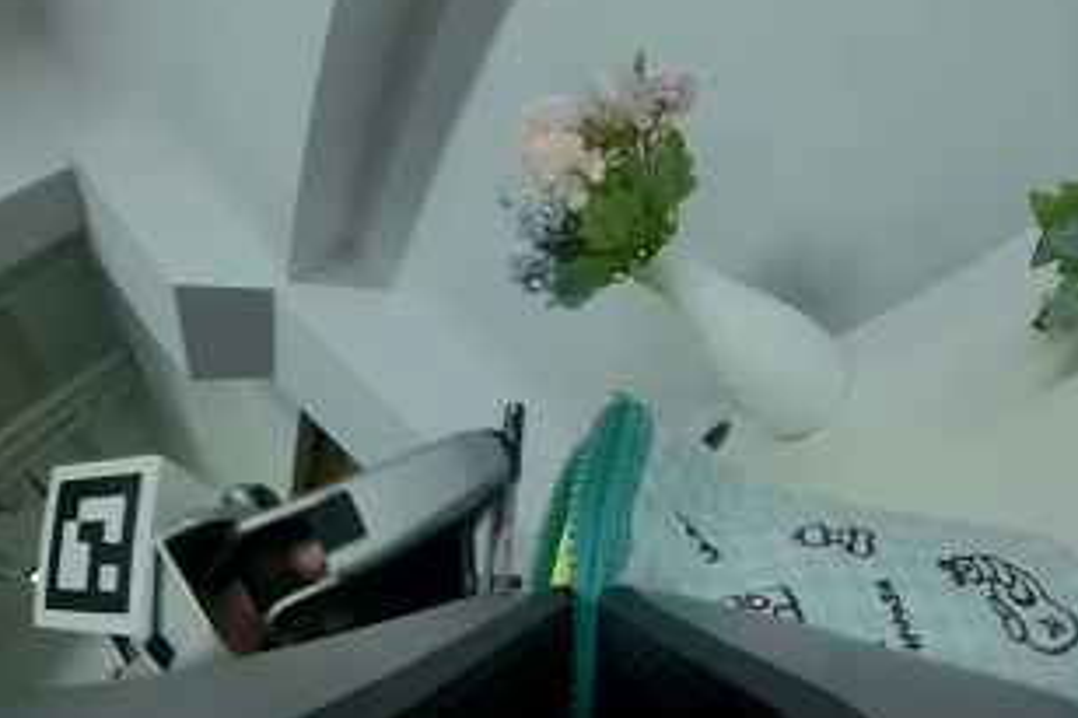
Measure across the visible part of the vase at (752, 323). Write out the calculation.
Real size ≈ 7.5 cm
Edge pixels: (715, 368), (774, 298)
Apparent size = sqrt((774 - 715)^2 + (368 - 298)^2) = 92 px
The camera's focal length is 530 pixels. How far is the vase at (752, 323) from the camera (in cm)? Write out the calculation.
Depth = focal length * real size / apparent size = 530 * 7.5 / 92 = 43.2 cm
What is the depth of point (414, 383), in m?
0.980
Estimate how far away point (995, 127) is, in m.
0.448
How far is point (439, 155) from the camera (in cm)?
81.0
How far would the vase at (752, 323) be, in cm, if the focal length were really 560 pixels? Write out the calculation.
Depth = focal length * real size / apparent size = 560 * 7.5 / 92 = 45.7 cm
